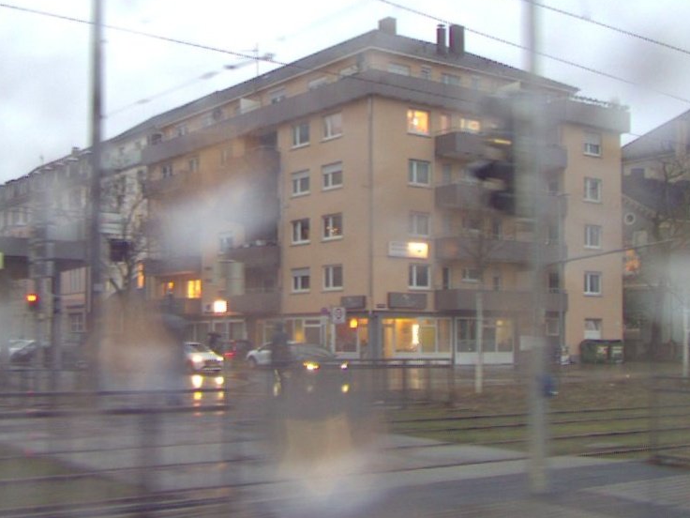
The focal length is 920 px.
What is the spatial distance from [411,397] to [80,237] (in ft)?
25.8

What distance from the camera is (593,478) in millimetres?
8894

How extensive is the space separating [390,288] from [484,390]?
29.7 meters

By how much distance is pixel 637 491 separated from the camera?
8483 millimetres

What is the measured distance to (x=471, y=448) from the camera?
454 inches

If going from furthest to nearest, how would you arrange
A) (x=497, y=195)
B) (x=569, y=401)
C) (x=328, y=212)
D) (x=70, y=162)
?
(x=328, y=212) > (x=569, y=401) > (x=70, y=162) > (x=497, y=195)

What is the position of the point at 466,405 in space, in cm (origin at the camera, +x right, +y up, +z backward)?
(228, -276, -1865)

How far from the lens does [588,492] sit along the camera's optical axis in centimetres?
855

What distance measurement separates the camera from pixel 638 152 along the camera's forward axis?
278 ft

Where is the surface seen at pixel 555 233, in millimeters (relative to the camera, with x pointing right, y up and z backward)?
(12272, 1407, -59064)

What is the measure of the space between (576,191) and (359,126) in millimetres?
16062

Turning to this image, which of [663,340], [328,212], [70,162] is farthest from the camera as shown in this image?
[663,340]

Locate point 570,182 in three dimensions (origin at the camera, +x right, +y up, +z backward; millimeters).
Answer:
(13272, 4383, -60015)

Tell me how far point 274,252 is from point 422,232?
29.6ft

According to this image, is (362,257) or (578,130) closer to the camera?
(362,257)

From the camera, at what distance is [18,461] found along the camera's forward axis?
9.52 m

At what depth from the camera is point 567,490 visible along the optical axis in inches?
335

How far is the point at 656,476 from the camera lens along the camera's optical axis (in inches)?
371

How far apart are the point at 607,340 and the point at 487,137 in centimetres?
5314

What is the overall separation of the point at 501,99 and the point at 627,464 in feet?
12.8

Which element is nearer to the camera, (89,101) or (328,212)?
(89,101)

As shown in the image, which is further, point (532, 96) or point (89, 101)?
point (89, 101)

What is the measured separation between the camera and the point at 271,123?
192ft
